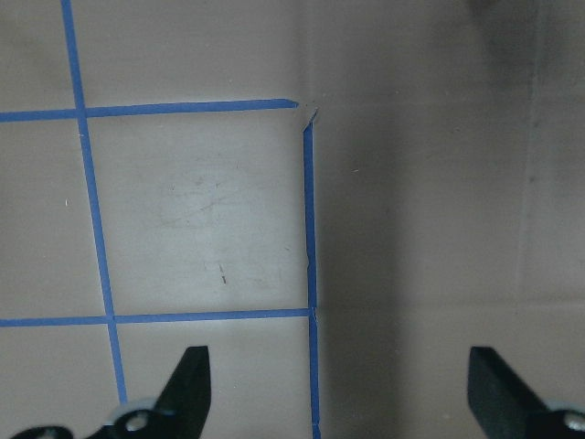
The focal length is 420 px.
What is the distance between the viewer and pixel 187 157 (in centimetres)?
45.4

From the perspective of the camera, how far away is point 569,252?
48.1 centimetres

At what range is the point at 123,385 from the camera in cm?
51.2

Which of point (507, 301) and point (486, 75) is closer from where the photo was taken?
point (486, 75)

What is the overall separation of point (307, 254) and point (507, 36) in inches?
12.15

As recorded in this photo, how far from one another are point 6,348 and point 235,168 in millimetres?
351

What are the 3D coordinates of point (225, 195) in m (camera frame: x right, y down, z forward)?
(-0.078, -0.026, 0.463)

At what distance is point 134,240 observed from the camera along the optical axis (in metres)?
0.47

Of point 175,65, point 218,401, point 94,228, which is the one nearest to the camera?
point 175,65

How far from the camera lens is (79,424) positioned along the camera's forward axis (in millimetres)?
524

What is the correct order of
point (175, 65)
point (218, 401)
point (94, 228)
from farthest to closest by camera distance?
1. point (218, 401)
2. point (94, 228)
3. point (175, 65)

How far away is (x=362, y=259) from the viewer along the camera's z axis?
1.576 ft

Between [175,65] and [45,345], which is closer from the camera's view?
[175,65]

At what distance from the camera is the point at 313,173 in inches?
18.07

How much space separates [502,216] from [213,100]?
0.34 meters

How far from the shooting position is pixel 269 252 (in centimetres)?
47.8

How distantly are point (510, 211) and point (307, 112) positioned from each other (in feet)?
0.82

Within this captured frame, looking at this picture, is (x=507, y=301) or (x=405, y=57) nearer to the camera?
(x=405, y=57)

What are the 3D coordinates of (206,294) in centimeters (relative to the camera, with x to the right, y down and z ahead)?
(-10.4, 8.7, 48.7)

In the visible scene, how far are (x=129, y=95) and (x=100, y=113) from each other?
0.122 feet

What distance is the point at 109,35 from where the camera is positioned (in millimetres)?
427

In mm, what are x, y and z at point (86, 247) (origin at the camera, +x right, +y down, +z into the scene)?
(-236, 32, 474)

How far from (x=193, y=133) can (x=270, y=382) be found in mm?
307
